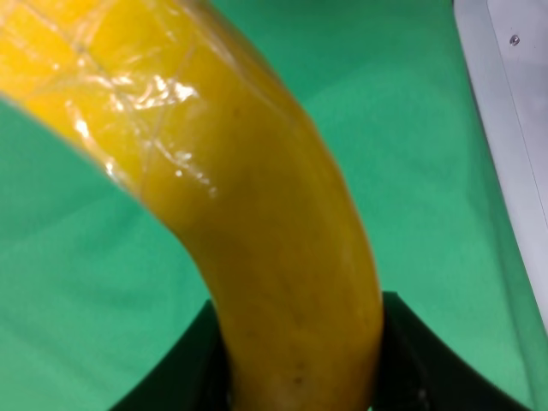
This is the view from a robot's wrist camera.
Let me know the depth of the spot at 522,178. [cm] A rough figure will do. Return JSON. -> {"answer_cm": 51}
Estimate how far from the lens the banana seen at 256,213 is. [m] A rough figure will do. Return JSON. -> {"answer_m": 0.08}
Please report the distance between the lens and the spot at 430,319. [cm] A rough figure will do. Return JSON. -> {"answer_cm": 35}
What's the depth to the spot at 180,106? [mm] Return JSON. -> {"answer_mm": 80}
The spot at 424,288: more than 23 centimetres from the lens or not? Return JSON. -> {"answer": true}
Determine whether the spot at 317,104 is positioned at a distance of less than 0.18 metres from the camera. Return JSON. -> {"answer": false}
